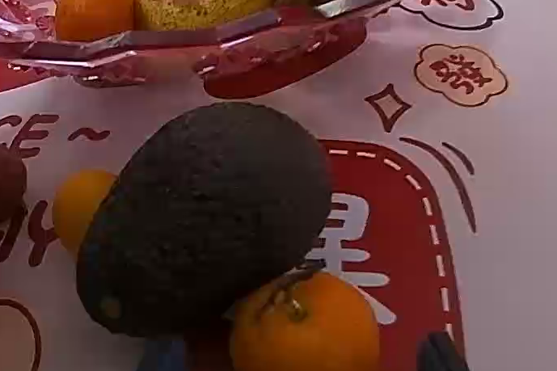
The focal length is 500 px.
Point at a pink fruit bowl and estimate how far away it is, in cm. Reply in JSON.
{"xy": [1, 7], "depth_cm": 21.5}
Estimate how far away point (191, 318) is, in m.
0.127
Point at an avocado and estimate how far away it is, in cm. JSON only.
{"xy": [221, 204], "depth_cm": 12.2}
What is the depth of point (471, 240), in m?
0.172
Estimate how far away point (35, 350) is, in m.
0.145
